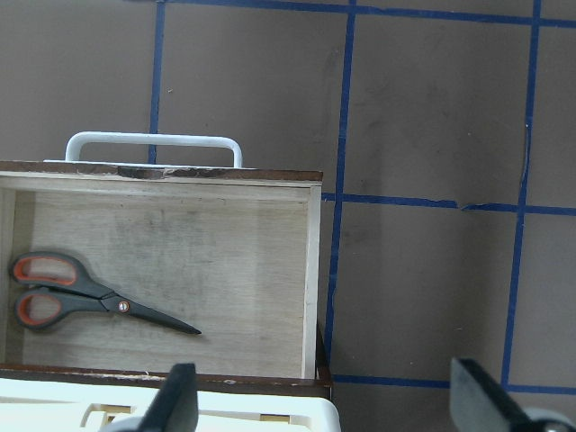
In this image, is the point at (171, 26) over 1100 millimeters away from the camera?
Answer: No
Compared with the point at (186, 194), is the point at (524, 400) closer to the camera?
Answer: No
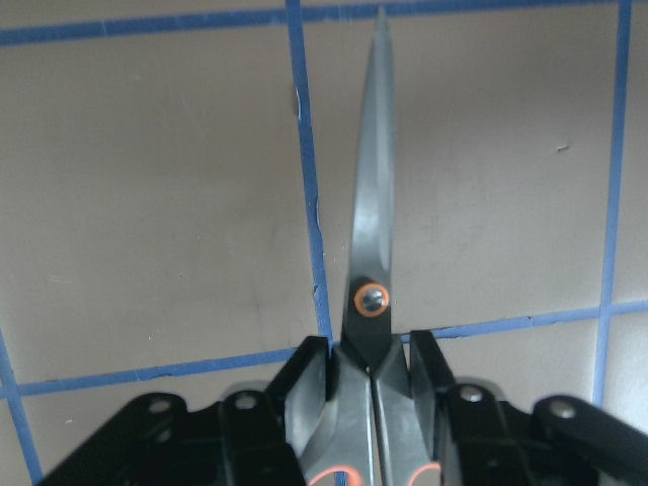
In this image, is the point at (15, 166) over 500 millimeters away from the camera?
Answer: No
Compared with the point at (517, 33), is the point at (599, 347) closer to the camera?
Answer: No
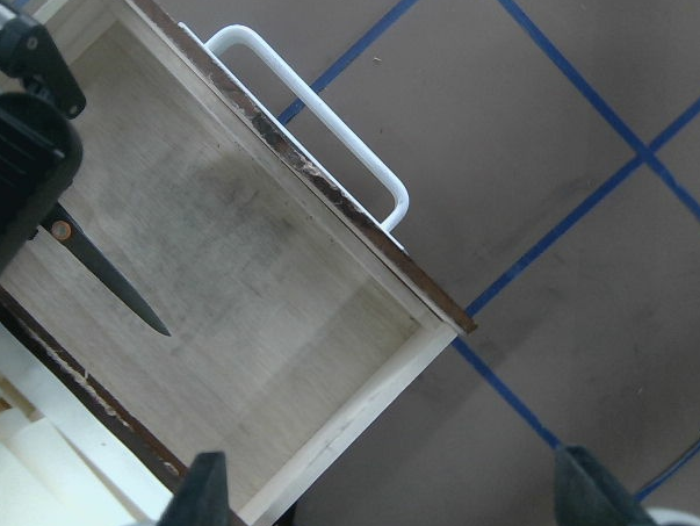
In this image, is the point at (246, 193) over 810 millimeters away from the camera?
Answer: No
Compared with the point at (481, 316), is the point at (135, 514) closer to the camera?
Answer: Yes
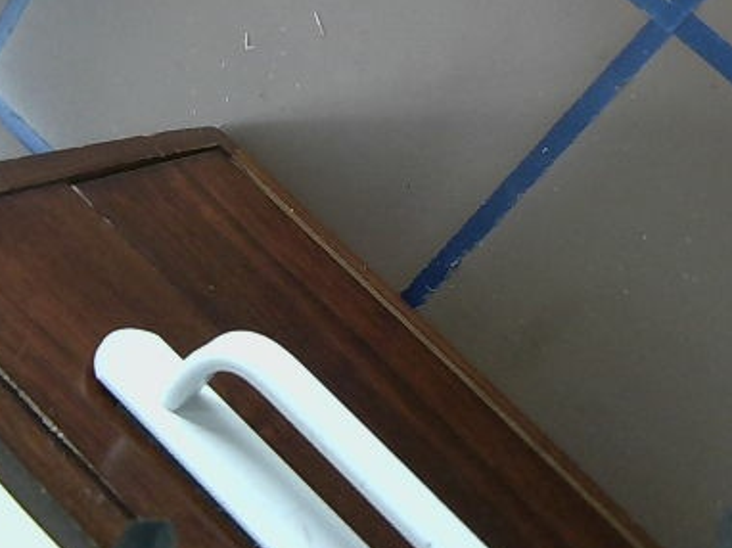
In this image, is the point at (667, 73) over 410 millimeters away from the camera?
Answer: No
